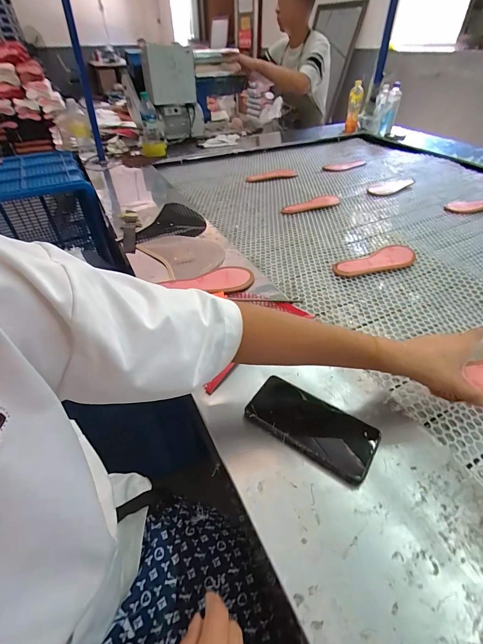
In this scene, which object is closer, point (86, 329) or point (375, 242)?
point (86, 329)

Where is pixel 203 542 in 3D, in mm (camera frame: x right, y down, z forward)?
(-51, 301, 427)

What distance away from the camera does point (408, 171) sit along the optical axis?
122.2 cm

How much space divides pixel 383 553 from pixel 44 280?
0.38m

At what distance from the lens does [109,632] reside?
329 millimetres

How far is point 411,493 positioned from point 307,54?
1.94 m

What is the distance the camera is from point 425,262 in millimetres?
745

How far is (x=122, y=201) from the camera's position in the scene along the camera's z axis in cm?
153.5

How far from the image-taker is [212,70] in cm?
151.0

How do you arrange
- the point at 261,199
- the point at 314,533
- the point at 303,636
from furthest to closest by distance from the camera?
the point at 261,199
the point at 314,533
the point at 303,636

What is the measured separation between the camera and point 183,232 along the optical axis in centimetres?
82.3

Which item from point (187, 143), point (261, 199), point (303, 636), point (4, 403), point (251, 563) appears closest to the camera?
point (4, 403)

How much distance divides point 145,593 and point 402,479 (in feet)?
1.07

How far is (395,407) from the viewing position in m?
0.42

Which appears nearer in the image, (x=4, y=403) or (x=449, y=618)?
(x=4, y=403)

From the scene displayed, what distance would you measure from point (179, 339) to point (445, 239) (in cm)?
84.6

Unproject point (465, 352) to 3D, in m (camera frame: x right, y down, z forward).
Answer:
(0.271, 0.037, 0.380)

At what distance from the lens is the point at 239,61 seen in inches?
58.13

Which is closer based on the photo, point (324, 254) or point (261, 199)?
point (324, 254)

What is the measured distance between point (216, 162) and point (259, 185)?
1.154ft

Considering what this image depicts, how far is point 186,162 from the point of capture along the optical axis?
139.7 centimetres

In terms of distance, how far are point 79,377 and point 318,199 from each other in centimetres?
96.5

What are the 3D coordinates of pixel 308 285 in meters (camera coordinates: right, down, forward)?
(0.146, -0.080, 0.689)
